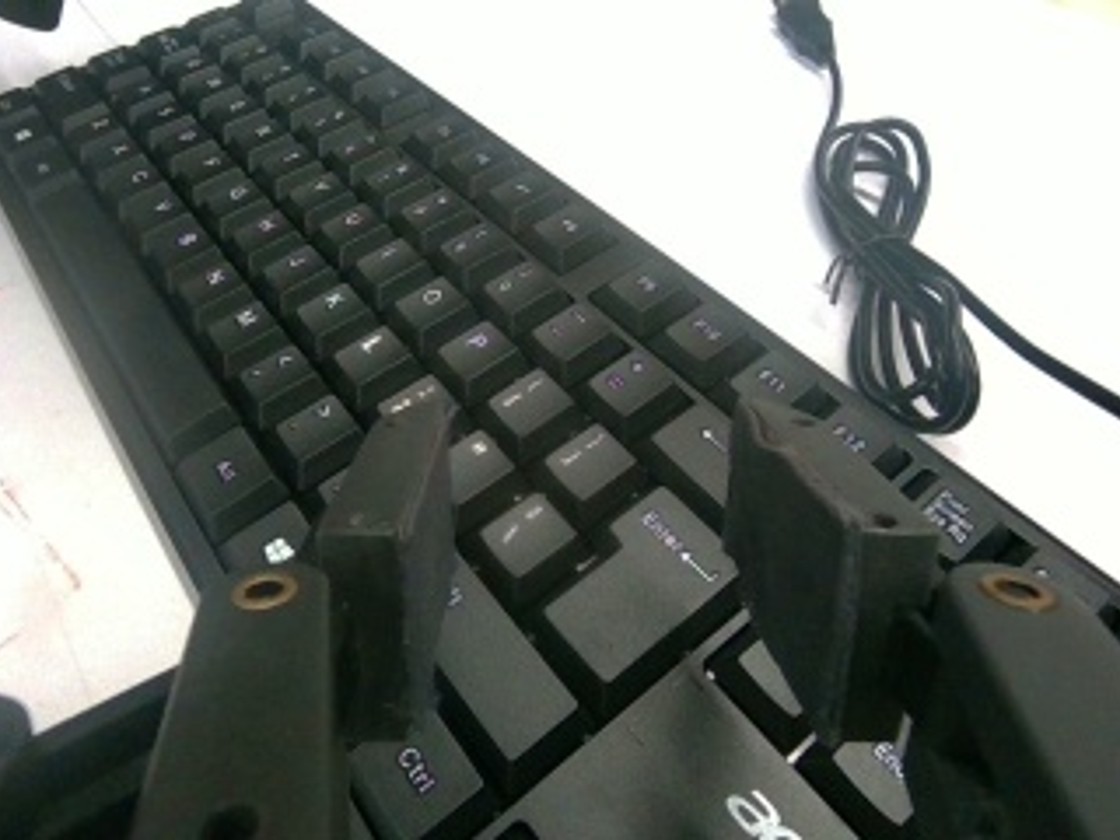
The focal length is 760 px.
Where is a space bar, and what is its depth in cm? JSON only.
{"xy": [183, 407], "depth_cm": 16.5}
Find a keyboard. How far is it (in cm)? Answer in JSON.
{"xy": [320, 264], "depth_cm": 18.8}
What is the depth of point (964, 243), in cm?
21.3
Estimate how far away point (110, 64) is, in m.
0.261
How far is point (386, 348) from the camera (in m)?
0.169
